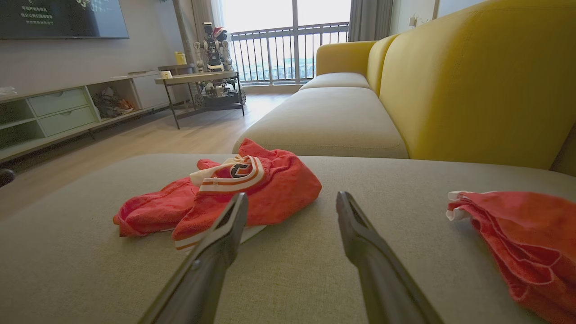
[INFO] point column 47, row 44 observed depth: 1.75 meters.
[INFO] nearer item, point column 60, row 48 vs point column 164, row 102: Point column 60, row 48.
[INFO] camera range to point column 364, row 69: 2.51 meters.
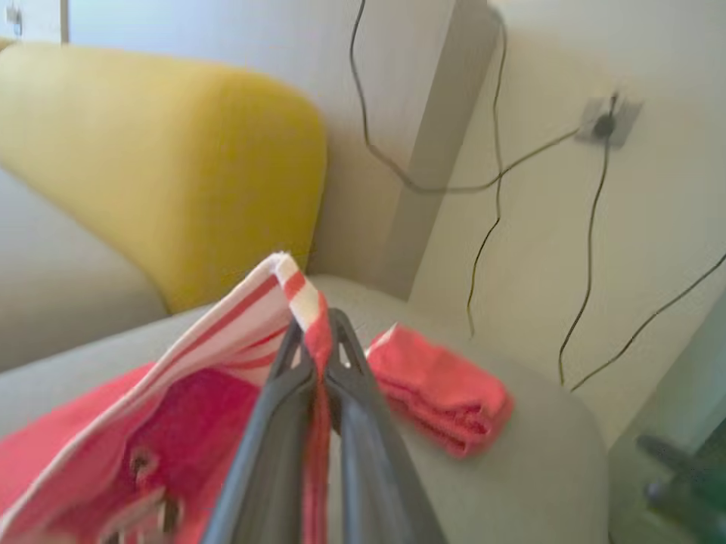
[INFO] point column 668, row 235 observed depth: 0.72 meters.
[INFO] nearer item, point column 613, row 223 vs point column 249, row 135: Point column 249, row 135.
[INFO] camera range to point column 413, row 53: 0.64 meters.
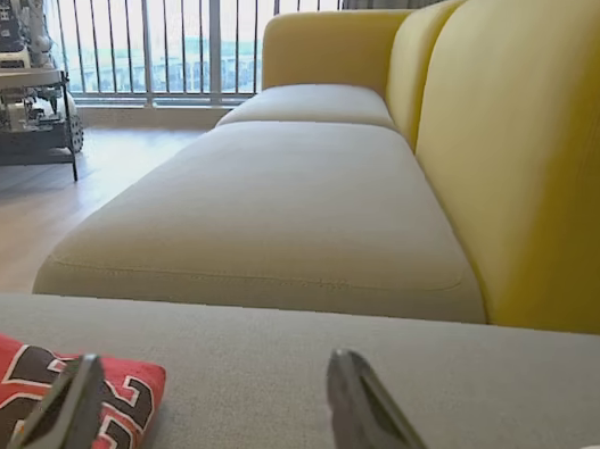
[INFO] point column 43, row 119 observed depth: 2.94 meters.
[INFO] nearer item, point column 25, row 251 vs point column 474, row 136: Point column 474, row 136.
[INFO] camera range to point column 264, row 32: 2.95 meters.
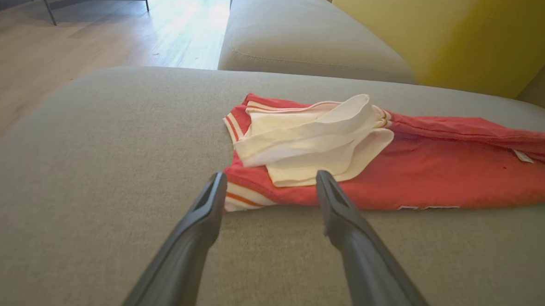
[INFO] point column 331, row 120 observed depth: 0.20 meters.
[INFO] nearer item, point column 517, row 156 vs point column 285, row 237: Point column 285, row 237.
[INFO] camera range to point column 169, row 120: 0.27 meters.
